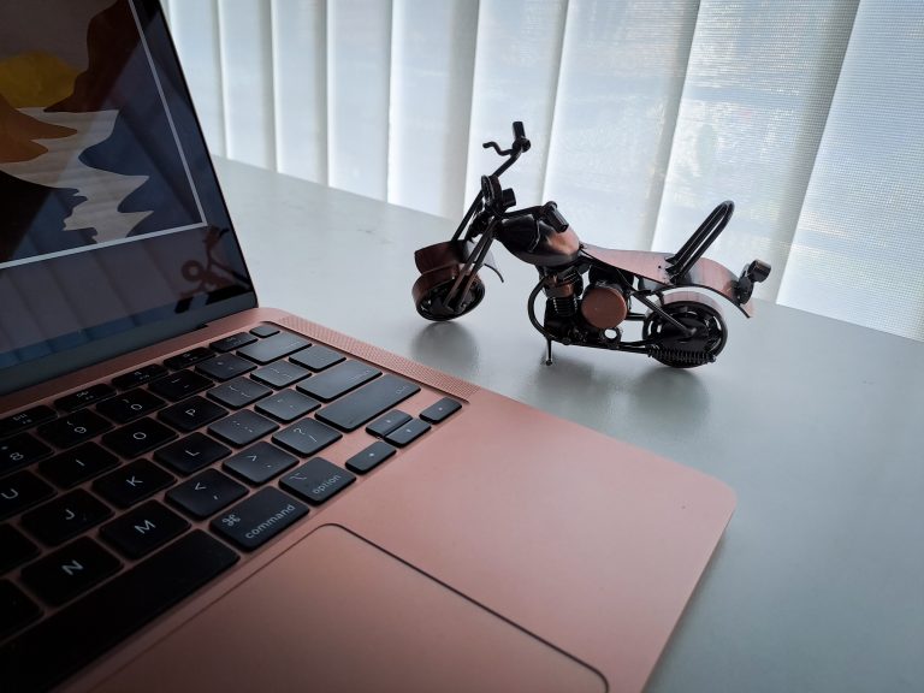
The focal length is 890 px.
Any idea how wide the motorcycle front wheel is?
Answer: Approx. 1.2 in
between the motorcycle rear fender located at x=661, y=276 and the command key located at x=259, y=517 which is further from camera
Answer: The motorcycle rear fender
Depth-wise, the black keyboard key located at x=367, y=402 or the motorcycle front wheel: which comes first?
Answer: The black keyboard key
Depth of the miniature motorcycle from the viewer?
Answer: Approx. 14.0 in
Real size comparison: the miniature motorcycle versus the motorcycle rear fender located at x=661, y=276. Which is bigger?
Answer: The miniature motorcycle
